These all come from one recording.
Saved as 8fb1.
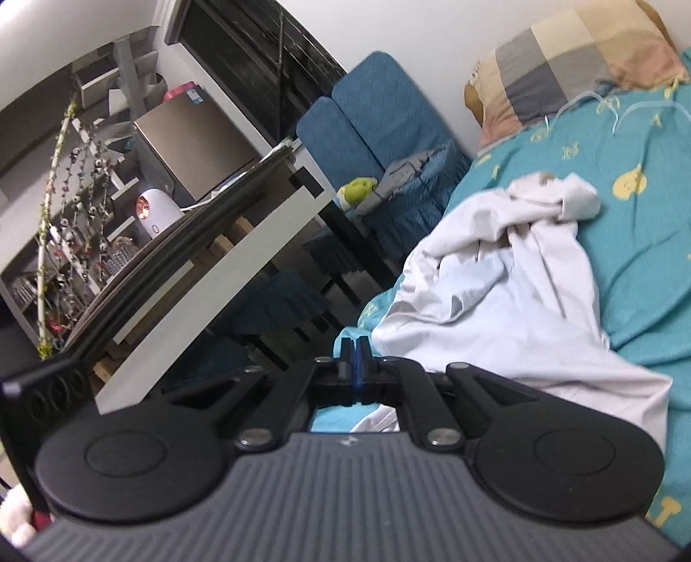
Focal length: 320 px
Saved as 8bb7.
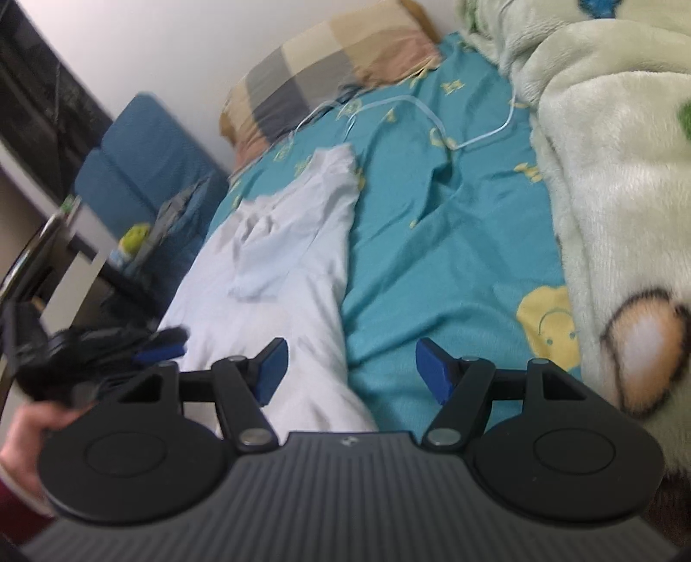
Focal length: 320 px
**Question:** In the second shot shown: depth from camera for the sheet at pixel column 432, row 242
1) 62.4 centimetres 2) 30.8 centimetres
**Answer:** 2

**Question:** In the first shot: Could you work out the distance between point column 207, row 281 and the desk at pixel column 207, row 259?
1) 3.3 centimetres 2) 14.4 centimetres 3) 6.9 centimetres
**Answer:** 3

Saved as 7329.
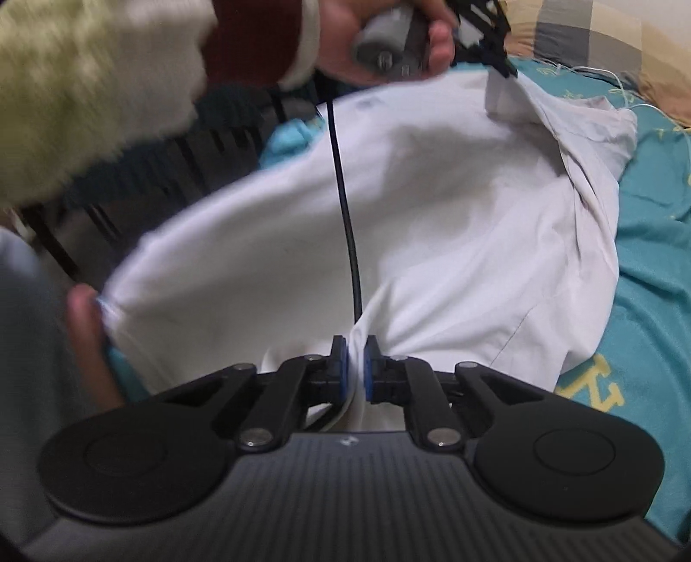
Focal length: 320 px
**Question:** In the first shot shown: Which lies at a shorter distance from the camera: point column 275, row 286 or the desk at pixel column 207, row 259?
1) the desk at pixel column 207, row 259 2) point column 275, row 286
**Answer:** 1

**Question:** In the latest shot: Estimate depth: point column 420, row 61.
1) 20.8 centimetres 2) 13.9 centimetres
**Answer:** 1

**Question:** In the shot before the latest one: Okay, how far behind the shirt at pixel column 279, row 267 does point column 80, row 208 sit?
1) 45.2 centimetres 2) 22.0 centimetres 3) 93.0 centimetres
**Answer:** 3

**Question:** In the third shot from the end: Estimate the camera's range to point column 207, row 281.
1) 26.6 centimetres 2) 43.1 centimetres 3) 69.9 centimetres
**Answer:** 3

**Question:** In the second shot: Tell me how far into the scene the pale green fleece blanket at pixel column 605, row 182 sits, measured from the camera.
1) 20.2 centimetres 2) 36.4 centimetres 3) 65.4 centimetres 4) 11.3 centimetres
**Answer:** 4

